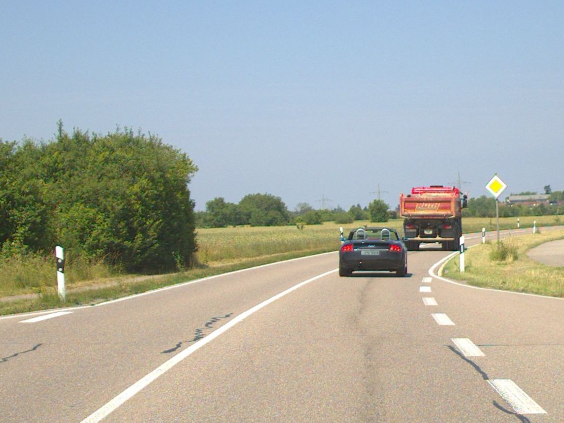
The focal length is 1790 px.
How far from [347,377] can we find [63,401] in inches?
134

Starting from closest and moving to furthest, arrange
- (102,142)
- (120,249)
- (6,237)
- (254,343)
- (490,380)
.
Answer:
(490,380)
(254,343)
(6,237)
(120,249)
(102,142)

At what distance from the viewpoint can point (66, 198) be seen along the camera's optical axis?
64703 mm

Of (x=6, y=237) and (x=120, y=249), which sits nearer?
(x=6, y=237)

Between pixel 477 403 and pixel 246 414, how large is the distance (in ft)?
6.88

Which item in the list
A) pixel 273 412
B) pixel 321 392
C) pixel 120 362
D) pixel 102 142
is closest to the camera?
pixel 273 412

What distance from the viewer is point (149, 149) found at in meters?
74.0

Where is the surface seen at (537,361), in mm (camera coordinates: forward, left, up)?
(19324, -2766, -1613)

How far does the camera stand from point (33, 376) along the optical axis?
1717cm

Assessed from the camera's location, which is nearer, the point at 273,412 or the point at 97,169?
the point at 273,412

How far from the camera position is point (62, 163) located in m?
71.8

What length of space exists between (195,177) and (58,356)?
186 ft

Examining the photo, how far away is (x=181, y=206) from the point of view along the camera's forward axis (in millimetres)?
74022

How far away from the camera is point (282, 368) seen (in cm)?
1827

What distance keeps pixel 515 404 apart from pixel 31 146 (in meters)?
51.9

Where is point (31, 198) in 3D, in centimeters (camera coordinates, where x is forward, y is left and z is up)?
(6387, 889, 47)

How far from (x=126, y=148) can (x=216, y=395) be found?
58181mm

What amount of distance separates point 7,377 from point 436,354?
525 cm

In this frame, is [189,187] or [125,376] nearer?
[125,376]

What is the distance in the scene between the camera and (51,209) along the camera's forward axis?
2527 inches

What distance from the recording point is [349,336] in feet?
77.5

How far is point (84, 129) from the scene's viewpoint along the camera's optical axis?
2916 inches

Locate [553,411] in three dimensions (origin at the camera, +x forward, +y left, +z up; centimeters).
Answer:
(1438, -219, -161)
